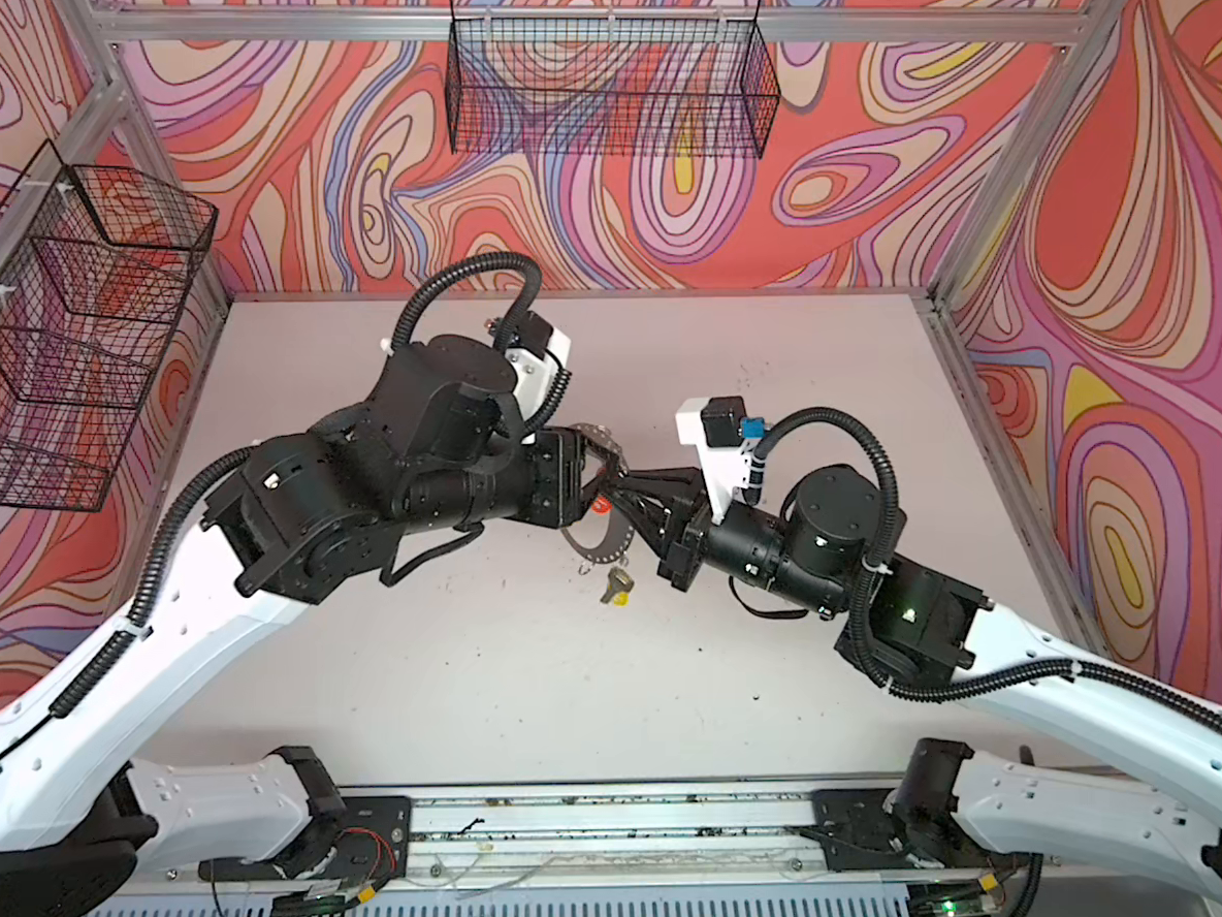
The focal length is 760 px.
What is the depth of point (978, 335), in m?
1.21
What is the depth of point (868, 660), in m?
0.52
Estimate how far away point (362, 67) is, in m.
0.99
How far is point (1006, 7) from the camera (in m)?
0.94
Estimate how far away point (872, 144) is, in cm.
107.6
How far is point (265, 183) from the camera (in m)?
1.12
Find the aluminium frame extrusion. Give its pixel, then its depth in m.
(115, 9), 0.894 m
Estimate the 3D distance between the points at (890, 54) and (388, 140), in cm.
68.4
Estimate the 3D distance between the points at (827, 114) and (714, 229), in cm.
23.5
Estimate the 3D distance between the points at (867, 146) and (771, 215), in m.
0.17
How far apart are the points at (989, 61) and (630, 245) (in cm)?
54.4
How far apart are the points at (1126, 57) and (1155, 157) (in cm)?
14.6
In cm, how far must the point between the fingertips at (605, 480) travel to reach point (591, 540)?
6.3
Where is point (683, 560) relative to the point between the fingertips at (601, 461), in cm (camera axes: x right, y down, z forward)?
6.0, 7.0, -3.6
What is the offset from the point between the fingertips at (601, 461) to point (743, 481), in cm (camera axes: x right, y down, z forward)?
10.8, 1.3, -2.5
